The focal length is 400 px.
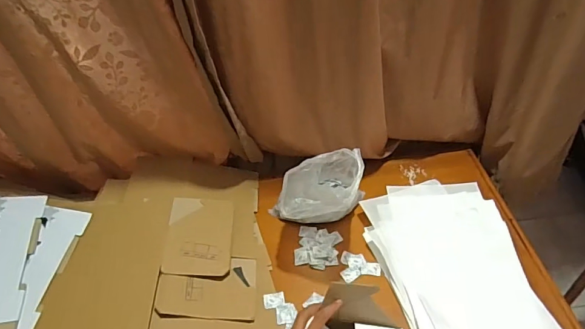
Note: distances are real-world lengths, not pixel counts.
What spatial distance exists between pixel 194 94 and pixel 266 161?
33.2cm

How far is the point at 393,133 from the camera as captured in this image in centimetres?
95.0

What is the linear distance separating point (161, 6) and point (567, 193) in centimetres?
189.8

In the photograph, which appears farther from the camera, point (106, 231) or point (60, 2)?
point (106, 231)

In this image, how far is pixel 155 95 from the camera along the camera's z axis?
2.670 feet

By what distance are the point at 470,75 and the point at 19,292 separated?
3.396 ft

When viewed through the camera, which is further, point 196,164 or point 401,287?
point 196,164

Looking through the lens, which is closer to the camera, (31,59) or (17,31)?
(17,31)

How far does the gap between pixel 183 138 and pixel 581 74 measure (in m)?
0.823

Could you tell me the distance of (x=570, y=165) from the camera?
1.774 m

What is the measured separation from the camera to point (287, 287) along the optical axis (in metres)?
0.830

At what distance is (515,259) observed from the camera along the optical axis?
813 mm

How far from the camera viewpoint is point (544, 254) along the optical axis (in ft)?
5.291

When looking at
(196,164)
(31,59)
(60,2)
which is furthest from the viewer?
(196,164)

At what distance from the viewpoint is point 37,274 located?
0.768 metres

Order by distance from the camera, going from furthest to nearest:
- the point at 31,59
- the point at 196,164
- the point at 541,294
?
the point at 196,164, the point at 541,294, the point at 31,59

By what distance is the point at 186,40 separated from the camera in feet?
2.248

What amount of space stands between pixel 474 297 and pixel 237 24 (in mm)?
677

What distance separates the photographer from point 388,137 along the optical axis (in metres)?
0.970

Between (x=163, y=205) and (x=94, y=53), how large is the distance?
0.340 meters

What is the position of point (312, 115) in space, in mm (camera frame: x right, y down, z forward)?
(44, -106, 850)

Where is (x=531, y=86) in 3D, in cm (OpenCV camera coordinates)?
(48.7, -15.9, 80.7)

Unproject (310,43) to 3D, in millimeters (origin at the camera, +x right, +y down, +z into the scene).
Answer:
(32, -218, 715)
